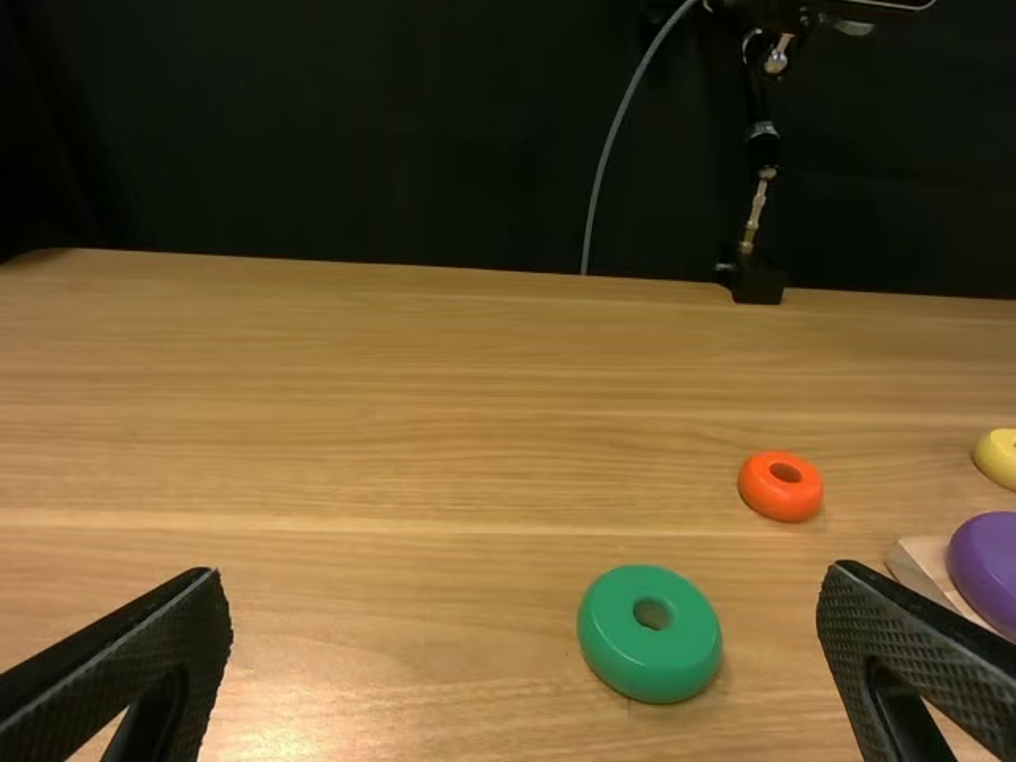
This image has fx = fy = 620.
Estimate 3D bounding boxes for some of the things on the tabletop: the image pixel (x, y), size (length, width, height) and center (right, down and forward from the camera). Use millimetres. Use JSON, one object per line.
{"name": "green ring", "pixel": [675, 661], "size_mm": [54, 53, 21], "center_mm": [56, 104, 248]}

